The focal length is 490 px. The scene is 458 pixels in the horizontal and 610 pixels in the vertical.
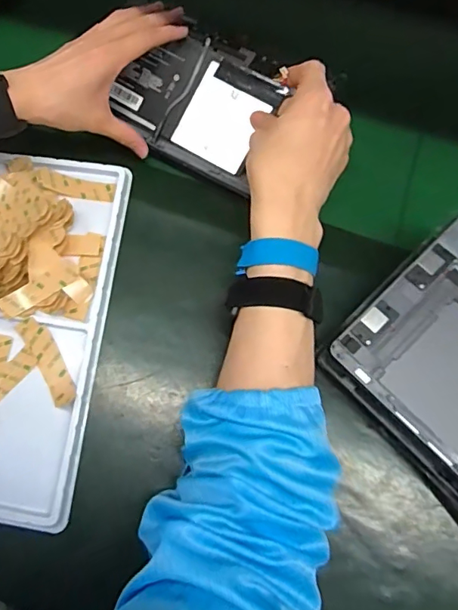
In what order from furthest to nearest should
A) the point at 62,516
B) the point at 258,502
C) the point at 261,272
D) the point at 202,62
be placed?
the point at 202,62 > the point at 62,516 > the point at 261,272 > the point at 258,502

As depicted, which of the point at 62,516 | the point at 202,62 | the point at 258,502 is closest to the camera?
the point at 258,502

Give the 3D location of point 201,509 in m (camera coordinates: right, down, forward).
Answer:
(-0.022, 0.125, 0.325)

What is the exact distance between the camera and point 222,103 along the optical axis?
448mm

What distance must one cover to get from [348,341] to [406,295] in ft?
0.200

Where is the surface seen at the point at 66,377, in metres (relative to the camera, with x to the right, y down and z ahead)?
(-0.144, 0.060, 0.413)

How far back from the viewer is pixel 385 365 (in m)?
0.412

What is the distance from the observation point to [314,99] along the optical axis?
371 mm

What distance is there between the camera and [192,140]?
18.16 inches

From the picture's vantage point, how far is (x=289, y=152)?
0.366 metres

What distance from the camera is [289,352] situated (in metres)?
0.351

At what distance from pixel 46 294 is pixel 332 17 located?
468 mm

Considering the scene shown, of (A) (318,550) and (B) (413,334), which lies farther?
(B) (413,334)

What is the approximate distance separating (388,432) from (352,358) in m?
0.067

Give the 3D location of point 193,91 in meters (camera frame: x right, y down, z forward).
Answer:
(-0.036, -0.208, 0.450)

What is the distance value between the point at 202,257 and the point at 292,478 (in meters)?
0.210

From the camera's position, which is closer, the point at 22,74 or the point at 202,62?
the point at 22,74

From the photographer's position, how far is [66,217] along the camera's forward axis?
425 millimetres

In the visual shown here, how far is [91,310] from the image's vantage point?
1.384ft

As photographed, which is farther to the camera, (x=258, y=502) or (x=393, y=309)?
(x=393, y=309)

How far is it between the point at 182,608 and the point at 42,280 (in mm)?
268

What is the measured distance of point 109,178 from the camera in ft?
1.487

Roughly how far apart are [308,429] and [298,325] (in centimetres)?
6.8
